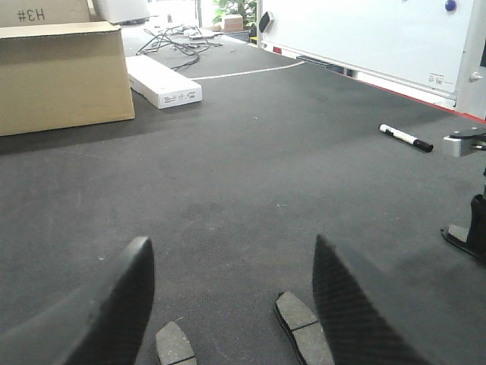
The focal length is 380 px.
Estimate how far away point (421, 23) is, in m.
1.057
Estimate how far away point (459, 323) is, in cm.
40.4
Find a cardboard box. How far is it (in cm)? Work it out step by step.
Location: (64, 77)
Edge pixels: (58, 24), (67, 126)
Span in pixels = √((67 - 58)² + (126 - 24)²) = 102 px
Physical span ≈ 24.9 cm
Depth = focal length · physical span / span in pixels = 380 · 24.9 / 102 = 92.8 cm
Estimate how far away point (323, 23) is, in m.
1.452
